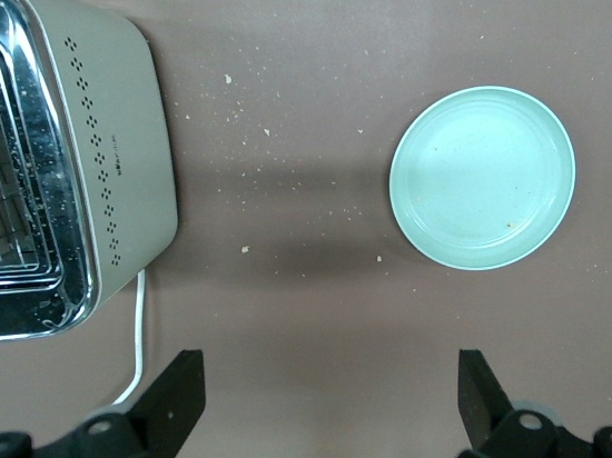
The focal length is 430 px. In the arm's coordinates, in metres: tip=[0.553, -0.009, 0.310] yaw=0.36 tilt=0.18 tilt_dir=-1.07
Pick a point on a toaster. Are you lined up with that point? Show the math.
Toaster: at (87, 188)
Going straight down, the gripper lands at: (342, 175)
Error right in the image ≈ -0.172 m
Error up in the image ≈ 0.034 m (as if seen from straight overhead; perspective puts the point's pixel below the landing spot)
Image right, in the arm's axes = (cos(yaw), sin(yaw)) = (cos(0.36), sin(0.36)) = (0.936, 0.352)
Image up, in the arm's axes = (-sin(yaw), cos(yaw)) = (-0.352, 0.936)
Move = error right · image right + error up · image up = -0.172 · (0.936, 0.352) + 0.034 · (-0.352, 0.936) = (-0.173, -0.029) m
Goal = tip + move = (0.553, -0.009) + (-0.173, -0.029) = (0.380, -0.038) m
Distance to move = √((-0.173)² + (-0.029)²) = 0.175 m
Lined up (within 0.02 m)? 0.175 ≥ 0.02, so no
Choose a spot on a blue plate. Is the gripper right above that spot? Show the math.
Blue plate: at (483, 169)
Going straight down, the gripper lands at: (342, 175)
Error right in the image ≈ 0.153 m
Error up in the image ≈ 0.004 m
Image right, in the arm's axes = (cos(yaw), sin(yaw)) = (cos(0.36), sin(0.36)) = (0.936, 0.352)
Image up, in the arm's axes = (-sin(yaw), cos(yaw)) = (-0.352, 0.936)
Move = error right · image right + error up · image up = 0.153 · (0.936, 0.352) + 0.004 · (-0.352, 0.936) = (0.142, 0.058) m
Goal = tip + move = (0.553, -0.009) + (0.142, 0.058) = (0.695, 0.049) m
Distance to move = √(0.142² + 0.058²) = 0.153 m
Lined up (within 0.02 m)? 0.153 ≥ 0.02, so no
